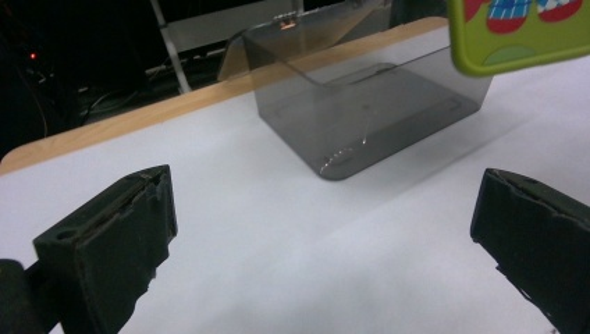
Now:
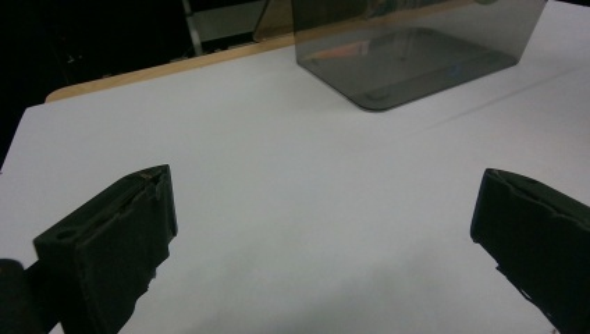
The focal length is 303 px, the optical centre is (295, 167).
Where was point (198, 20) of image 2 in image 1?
[172, 30]
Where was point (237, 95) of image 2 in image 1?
[196, 160]
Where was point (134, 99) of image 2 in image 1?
[90, 169]
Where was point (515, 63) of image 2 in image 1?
[478, 109]
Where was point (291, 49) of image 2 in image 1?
[253, 97]
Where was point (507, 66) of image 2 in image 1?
[469, 113]
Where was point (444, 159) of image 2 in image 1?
[400, 242]
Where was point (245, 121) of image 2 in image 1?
[203, 197]
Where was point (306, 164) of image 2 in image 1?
[261, 255]
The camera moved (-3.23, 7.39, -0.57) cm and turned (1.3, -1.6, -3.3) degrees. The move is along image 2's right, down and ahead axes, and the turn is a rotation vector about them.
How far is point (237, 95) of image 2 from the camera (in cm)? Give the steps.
In image 1: (196, 160)
Lens distortion: small
Corrected for the turn = (196, 160) rotated by (-1.3, 1.6, 3.3) degrees = (206, 162)
Shift in y = 162 - 95 = 67 px
Pixels from centre = 162 - 167 = -5 px
Depth = (focal length × move down - pixels from centre × move ahead) / shift = (303 × 7.39 - (-5) × (-0.57)) / 67 = (2239.17 - 2.85) / 67 = 2236.32 / 67 = 33.4 cm
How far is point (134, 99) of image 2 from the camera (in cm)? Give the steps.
In image 1: (90, 169)
Lens distortion: small
Corrected for the turn = (90, 169) rotated by (-1.3, 1.6, 3.3) degrees = (102, 164)
Shift in y = 164 - 99 = 65 px
Pixels from centre = 164 - 167 = -3 px
Depth = (focal length × move down - pixels from centre × move ahead) / shift = (303 × 7.39 - (-3) × (-0.57)) / 65 = (2239.17 - 1.71) / 65 = 2237.46 / 65 = 34.4 cm
